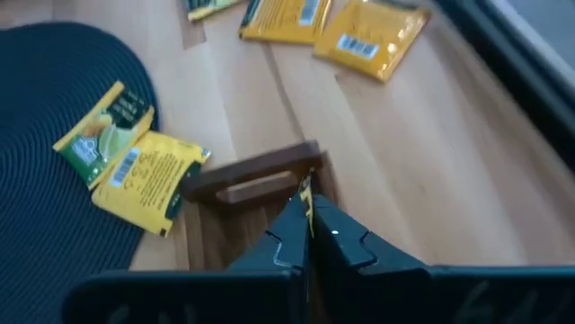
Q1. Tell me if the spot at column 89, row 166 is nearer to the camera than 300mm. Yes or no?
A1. yes

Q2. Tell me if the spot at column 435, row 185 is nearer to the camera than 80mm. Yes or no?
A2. no

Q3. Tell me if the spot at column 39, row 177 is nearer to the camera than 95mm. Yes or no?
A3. no

